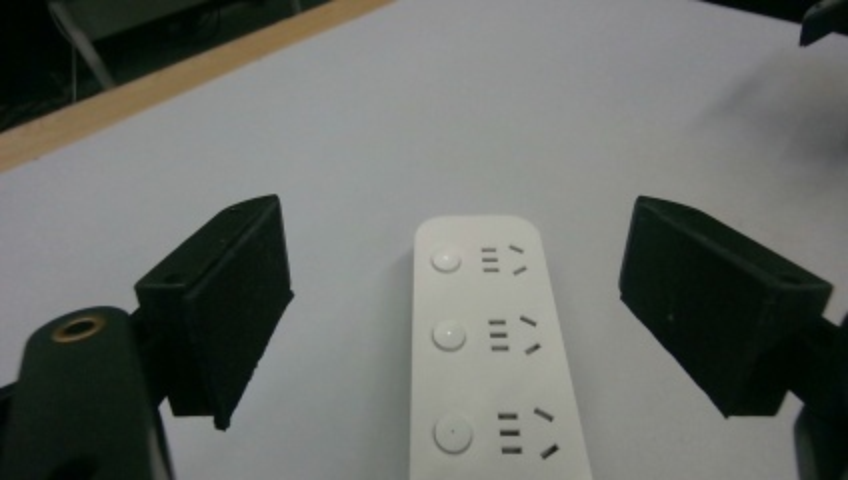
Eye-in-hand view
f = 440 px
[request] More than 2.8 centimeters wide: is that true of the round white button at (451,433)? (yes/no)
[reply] no
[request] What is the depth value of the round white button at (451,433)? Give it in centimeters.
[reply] Approximately 16.8 centimeters.
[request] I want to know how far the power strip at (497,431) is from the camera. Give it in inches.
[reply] Around 6.7 inches.
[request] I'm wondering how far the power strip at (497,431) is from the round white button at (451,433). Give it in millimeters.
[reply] roughly 18 millimeters
